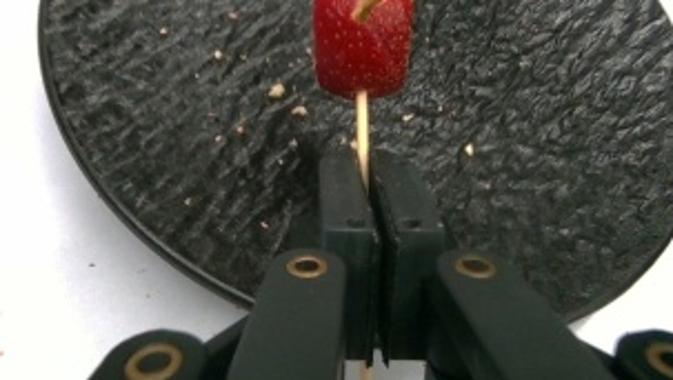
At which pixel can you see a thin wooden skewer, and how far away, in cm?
(360, 123), 10.4 cm

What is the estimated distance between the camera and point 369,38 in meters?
0.093

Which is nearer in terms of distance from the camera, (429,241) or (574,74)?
(429,241)

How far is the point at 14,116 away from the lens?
0.446 ft

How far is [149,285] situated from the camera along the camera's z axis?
0.125 metres

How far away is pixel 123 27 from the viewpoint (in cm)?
13.5

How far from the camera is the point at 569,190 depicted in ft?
0.477

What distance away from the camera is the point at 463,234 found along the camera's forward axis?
13.4 cm

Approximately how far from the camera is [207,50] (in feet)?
0.473

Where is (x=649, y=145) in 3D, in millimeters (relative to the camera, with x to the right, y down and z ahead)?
(98, -14, 154)

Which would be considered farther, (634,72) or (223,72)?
(634,72)

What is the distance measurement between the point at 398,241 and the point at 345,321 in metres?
0.017

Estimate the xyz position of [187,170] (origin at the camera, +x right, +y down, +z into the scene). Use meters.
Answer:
(-0.038, -0.005, 0.122)

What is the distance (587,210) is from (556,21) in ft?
0.256

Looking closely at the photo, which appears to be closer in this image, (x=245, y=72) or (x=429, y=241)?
(x=429, y=241)

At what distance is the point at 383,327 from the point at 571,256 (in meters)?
0.073

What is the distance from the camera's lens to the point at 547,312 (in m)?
0.064

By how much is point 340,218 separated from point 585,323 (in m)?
0.102

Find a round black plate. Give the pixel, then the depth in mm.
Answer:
[554,118], 161 mm
